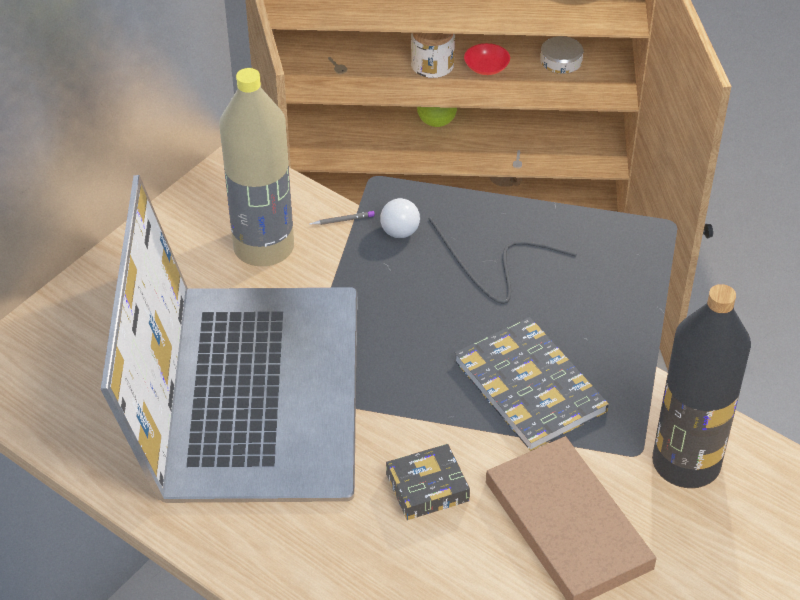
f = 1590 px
Q1. I want to know how far the point at (189, 32) is from the camera. Roughly is fine.
A1. Around 7 feet

Q2. Need depth of the laptop at (229, 380) from the camera. Roughly is fine.
A2. Around 7 feet

Q3. Measure how far the ball at (400, 218) and the box at (570, 521) are from each other. Roughly is fine.
A3. Around 2 feet

Q4. Which of these two is further from the camera: the ball at (400, 218), the box at (570, 521)?
A4. The ball

Q5. I'd like the distance from the camera to the point at (427, 229). Roughly is fine.
A5. Around 8 feet

Q6. distance camera the point at (690, 62)
Roughly is fine.
A6. Around 9 feet

Q7. Is the point at (462, 68) nearer the camera than the point at (155, 130) is? Reply YES or NO.
A7. NO

Q8. In the actual world, the point at (690, 62) is how far from the point at (189, 32)? Roughly is fine.
A8. Around 3 feet

